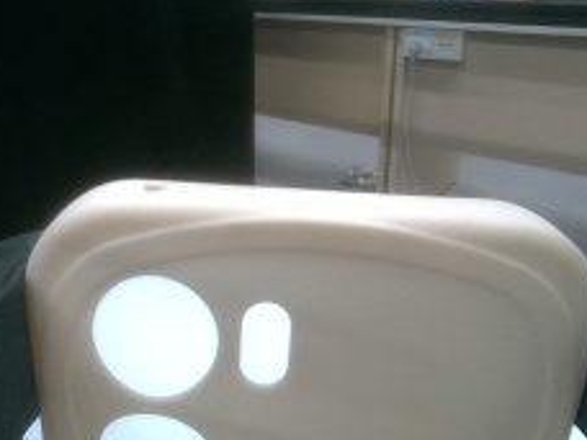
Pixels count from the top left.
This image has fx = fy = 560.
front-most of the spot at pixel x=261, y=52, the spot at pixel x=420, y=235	The spot at pixel x=420, y=235.
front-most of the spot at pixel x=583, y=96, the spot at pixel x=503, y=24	The spot at pixel x=503, y=24.
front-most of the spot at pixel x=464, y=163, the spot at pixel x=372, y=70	The spot at pixel x=372, y=70.
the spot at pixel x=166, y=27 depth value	139 centimetres.
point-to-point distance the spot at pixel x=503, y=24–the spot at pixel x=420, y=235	108 centimetres.
